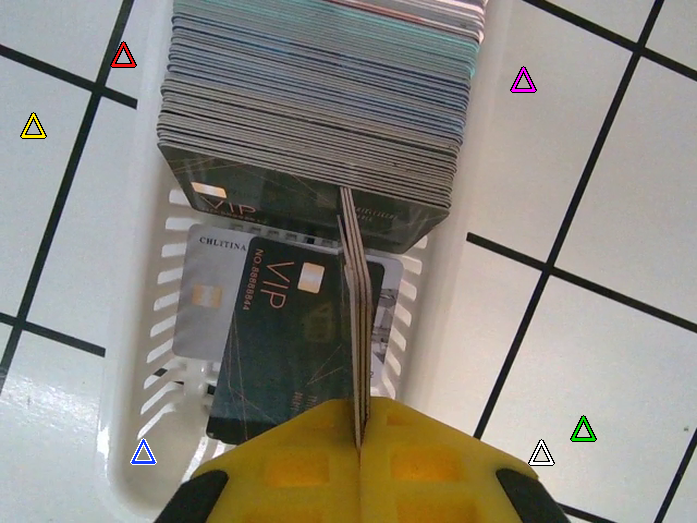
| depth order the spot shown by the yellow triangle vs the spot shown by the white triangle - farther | the spot shown by the white triangle |
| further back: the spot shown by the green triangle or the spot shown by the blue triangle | the spot shown by the green triangle |
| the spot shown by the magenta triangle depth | 17.8 centimeters |
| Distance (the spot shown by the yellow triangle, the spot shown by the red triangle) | 4.5 centimeters |
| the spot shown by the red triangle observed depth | 16.7 centimeters |
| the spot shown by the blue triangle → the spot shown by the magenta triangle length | 21.0 centimeters |
